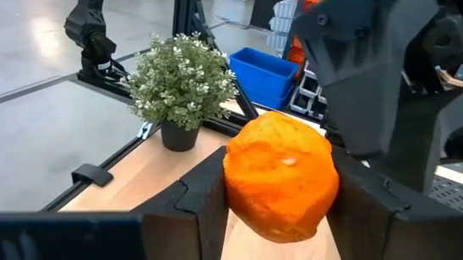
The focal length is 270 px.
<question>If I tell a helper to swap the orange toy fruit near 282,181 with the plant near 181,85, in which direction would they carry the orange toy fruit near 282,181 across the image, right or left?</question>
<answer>Left.</answer>
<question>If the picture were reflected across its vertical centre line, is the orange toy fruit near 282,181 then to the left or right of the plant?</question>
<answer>Left.</answer>
